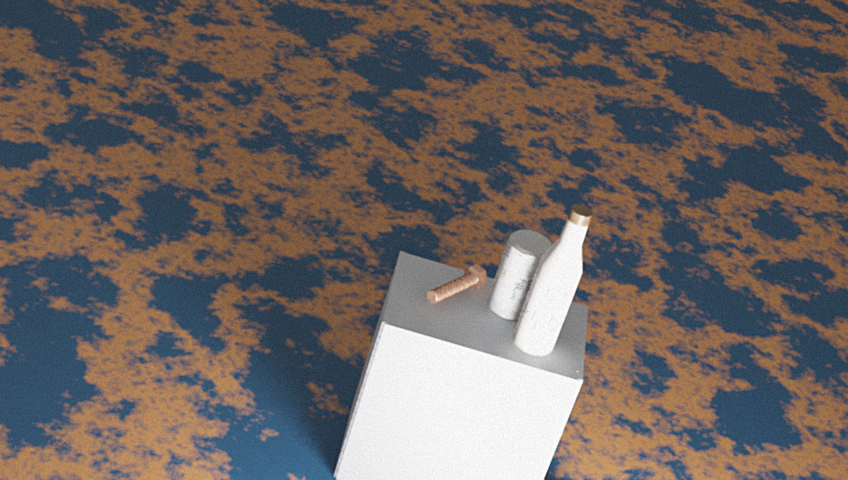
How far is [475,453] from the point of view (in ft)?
8.220

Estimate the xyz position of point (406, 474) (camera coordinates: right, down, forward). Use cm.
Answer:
(-2.6, 34.6, 254.2)

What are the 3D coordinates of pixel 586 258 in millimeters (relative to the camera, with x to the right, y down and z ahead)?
(308, 35, 3260)

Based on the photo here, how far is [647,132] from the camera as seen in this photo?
3754mm

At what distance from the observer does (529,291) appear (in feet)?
7.926

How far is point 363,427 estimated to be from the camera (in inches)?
98.65

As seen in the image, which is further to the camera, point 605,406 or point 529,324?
point 605,406

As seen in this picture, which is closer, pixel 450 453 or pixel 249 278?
pixel 450 453

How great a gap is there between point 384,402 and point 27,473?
1.676 feet

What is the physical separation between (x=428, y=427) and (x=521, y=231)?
31.4cm

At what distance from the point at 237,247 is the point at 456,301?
619 mm

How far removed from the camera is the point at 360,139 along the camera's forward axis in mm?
3404

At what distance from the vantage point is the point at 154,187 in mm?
3073

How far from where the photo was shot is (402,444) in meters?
2.513

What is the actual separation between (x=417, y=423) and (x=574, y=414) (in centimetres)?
44.3

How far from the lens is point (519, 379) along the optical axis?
2.427m

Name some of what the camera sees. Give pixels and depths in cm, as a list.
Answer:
- bolt (459, 284): 249.5 cm

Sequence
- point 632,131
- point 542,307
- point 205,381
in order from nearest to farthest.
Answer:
1. point 542,307
2. point 205,381
3. point 632,131
